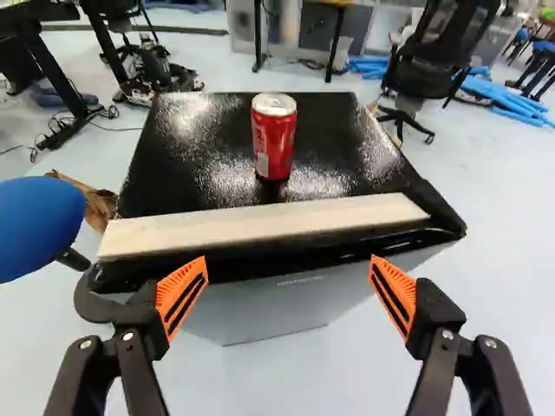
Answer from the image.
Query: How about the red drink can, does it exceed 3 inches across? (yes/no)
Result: no
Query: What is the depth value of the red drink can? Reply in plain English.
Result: Somewhere near 10.8 inches.
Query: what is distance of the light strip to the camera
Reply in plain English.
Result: Roughly 10.8 inches from the viewpoint.
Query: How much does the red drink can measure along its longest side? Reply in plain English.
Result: 4.6 inches, roughly.
